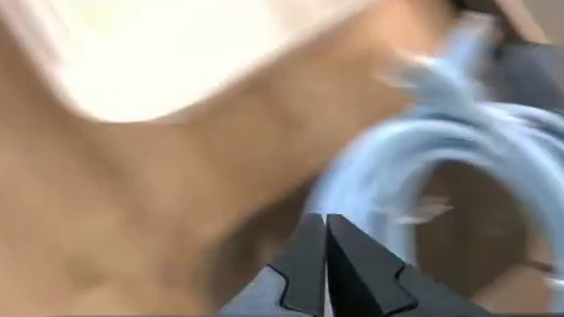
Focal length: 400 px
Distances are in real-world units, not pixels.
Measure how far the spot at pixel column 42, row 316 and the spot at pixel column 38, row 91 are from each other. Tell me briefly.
Around 5.0 inches, point to point.
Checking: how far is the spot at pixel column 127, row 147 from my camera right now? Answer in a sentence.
The camera is 9.2 inches from the spot at pixel column 127, row 147.
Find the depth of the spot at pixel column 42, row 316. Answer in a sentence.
The spot at pixel column 42, row 316 sits about 8.7 inches away.
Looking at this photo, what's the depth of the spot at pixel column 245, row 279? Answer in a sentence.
That's 9.2 inches.
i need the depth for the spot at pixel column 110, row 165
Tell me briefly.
Maybe 9.1 inches.
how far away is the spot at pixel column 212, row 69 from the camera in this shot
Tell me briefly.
9.4 inches from the camera.
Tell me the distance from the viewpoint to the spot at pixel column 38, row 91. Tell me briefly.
Somewhere near 9.0 inches.
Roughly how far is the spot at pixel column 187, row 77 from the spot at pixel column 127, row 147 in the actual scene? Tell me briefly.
Just about 2.1 inches.
